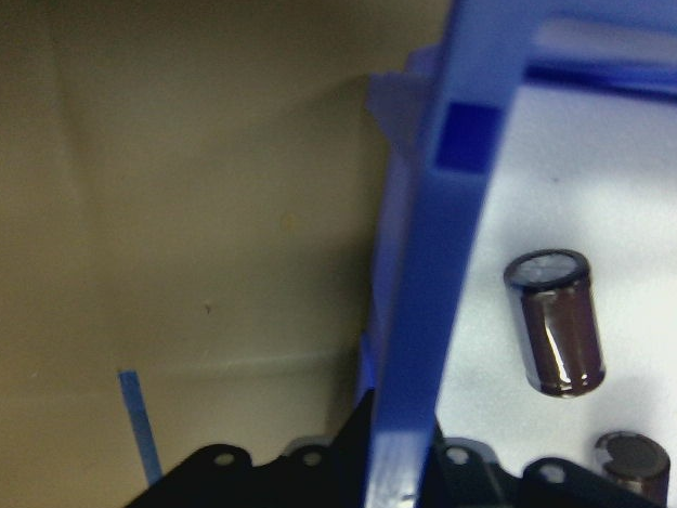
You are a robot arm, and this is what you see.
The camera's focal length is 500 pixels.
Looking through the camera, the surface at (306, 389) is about 246 mm away.
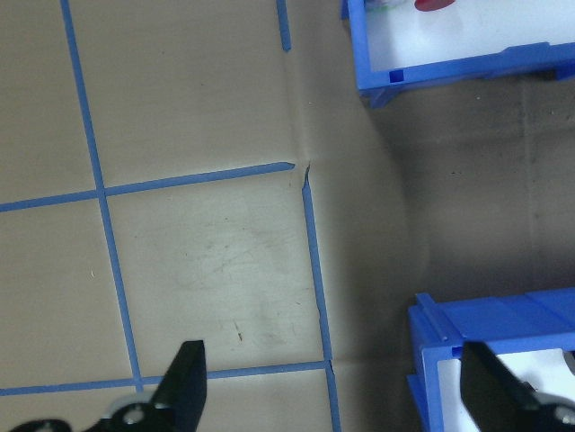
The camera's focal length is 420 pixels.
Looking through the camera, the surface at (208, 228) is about 485 mm away.
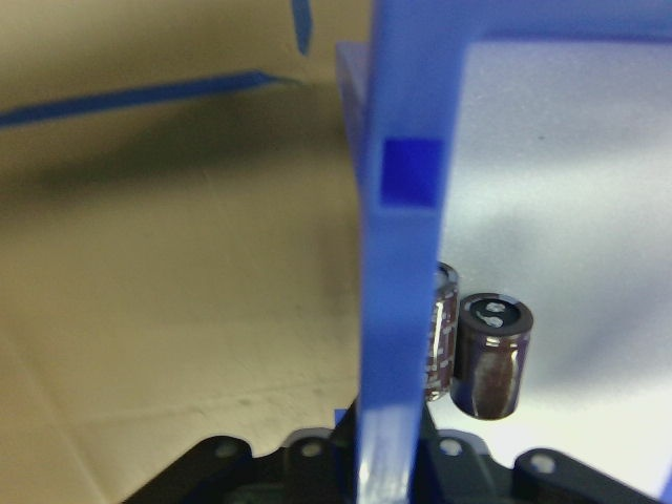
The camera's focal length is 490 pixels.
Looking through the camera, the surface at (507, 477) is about 100 mm away.
